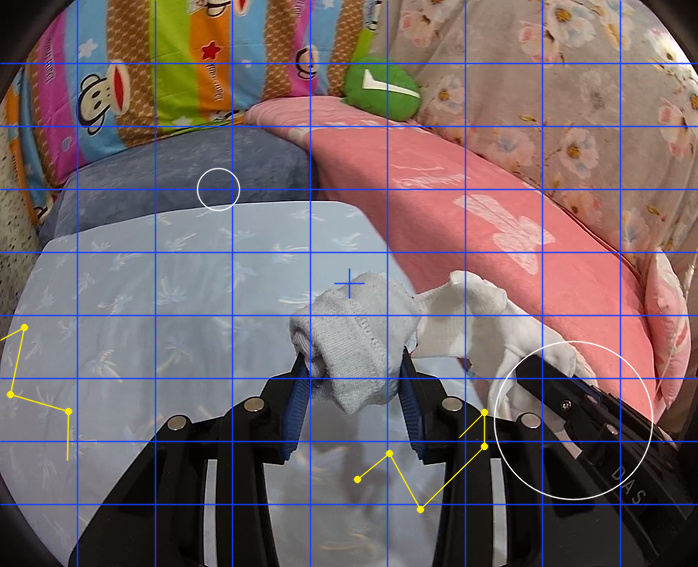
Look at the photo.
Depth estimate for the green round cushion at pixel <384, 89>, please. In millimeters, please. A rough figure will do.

Approximately 918 mm.

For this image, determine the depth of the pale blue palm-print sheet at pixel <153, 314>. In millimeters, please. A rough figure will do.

Approximately 240 mm.

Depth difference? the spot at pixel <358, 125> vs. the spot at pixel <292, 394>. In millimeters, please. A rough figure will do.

Approximately 675 mm.

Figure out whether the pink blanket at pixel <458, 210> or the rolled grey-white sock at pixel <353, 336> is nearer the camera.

The rolled grey-white sock.

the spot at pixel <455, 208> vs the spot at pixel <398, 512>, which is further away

The spot at pixel <455, 208>.

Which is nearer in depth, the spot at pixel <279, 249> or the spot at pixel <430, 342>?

The spot at pixel <430, 342>.

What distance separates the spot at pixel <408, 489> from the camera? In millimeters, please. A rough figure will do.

Approximately 183 mm.

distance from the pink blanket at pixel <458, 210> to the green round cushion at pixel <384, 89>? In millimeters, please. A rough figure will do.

Approximately 830 mm.

